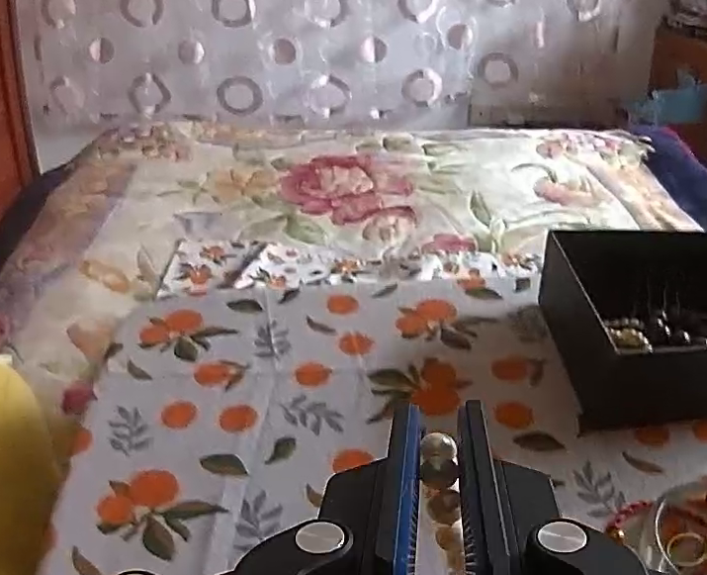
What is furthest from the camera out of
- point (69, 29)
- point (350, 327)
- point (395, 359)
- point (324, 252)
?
point (69, 29)

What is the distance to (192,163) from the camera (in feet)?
4.226

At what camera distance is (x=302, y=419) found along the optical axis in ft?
1.084

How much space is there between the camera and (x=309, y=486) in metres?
0.291

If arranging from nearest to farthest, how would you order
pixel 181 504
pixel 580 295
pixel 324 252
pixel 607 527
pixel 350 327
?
pixel 607 527 < pixel 181 504 < pixel 580 295 < pixel 350 327 < pixel 324 252

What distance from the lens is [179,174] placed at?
4.058ft

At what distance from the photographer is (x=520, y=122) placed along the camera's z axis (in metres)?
2.216

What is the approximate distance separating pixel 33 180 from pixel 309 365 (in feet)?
3.691

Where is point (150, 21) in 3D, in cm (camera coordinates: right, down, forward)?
(-73.9, -91.6, 191.7)

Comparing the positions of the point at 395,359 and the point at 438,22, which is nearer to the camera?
the point at 395,359

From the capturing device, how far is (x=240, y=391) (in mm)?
348

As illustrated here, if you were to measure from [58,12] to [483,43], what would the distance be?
156.8 centimetres

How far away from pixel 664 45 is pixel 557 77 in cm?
47.8

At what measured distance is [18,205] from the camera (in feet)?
3.625

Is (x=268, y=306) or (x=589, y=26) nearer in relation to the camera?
(x=268, y=306)

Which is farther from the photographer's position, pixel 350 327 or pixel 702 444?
pixel 350 327

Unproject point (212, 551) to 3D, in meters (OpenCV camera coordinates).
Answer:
(-0.068, 0.121, 0.258)

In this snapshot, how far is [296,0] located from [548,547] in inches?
84.23

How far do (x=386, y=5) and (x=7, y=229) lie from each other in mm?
1504

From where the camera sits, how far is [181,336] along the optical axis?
0.392m

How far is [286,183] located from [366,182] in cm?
16.6

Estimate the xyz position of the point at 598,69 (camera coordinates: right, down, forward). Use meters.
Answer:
(0.928, -0.842, 2.100)

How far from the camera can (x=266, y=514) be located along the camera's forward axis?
0.277m
